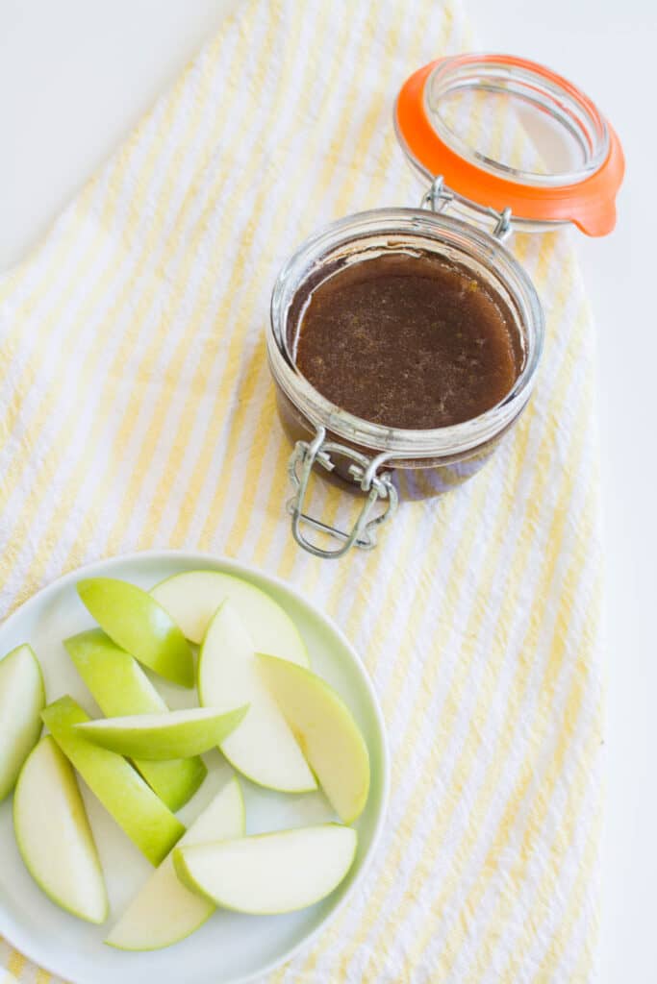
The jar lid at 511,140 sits 56 cm from the camera.
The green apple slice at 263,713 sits 49 cm from the camera.
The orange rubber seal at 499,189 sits 53 cm from the camera.
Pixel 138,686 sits 48 cm from the camera.
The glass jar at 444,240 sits 50 cm from the camera.
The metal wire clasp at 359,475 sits 47 cm from the camera.
